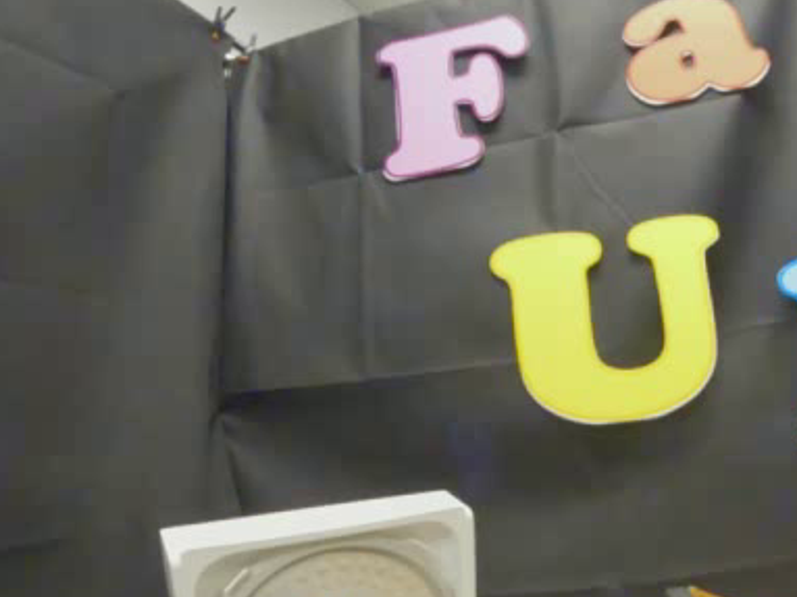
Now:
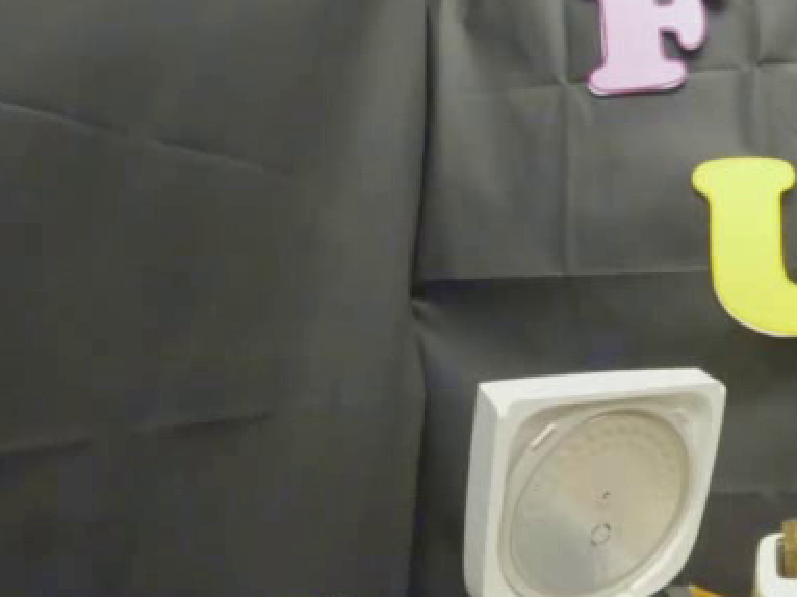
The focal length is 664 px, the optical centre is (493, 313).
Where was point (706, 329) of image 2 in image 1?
[521, 423]
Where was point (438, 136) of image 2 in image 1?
[239, 236]
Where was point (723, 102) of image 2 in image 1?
[523, 175]
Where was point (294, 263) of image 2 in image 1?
[82, 383]
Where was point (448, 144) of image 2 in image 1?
[249, 244]
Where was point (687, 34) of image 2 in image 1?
[484, 104]
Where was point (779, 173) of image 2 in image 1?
[583, 247]
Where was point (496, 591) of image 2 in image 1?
out of view
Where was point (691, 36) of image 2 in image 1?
[488, 106]
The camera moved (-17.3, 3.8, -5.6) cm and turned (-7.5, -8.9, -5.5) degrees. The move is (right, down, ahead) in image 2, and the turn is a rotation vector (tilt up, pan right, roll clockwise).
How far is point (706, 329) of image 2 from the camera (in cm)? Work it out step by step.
Same point in image 1: (521, 423)
Lens distortion: too large to triangulate
Estimated depth ≈ 106.0 cm
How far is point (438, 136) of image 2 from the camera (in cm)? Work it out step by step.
Same point in image 1: (239, 236)
Lens distortion: too large to triangulate
Estimated depth ≈ 136.6 cm
